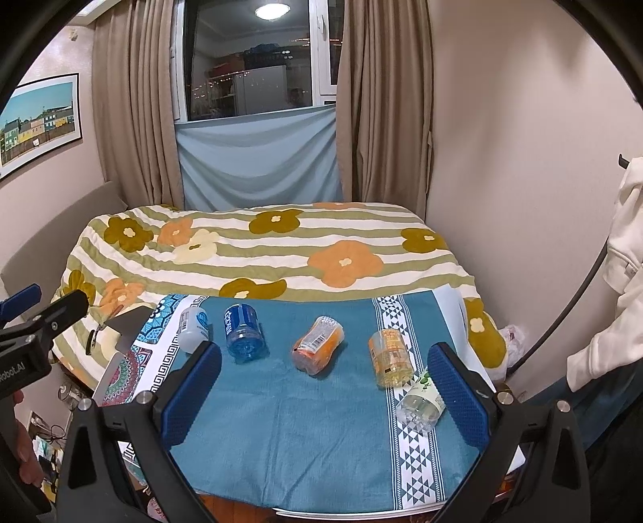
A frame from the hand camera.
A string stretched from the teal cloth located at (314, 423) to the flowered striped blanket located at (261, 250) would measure 32.2 inches.
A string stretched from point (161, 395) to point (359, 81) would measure 60.0 inches.
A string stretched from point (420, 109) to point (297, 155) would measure 32.6 inches.
